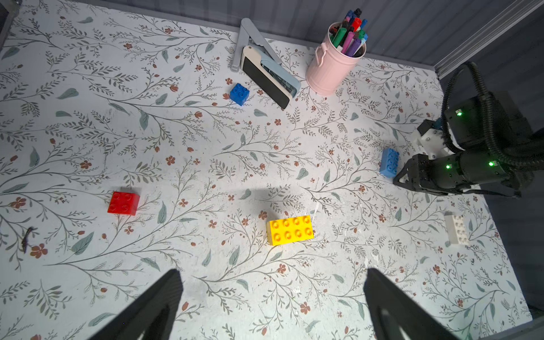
1. If the blue toy block at (390, 155) were slid to the yellow brick at (293, 229), which way would it move in the image, down or up?
(1) down
(2) up
(1) down
2. If the robot picked up the yellow brick at (293, 229), would it need to carry it left or right to reach the blue toy block at (390, 155)?
(1) right
(2) left
(1) right
3. With the camera as the reference point, is the yellow brick at (293, 229) closer or farther than the blue toy block at (390, 155)?
(1) farther
(2) closer
(2) closer
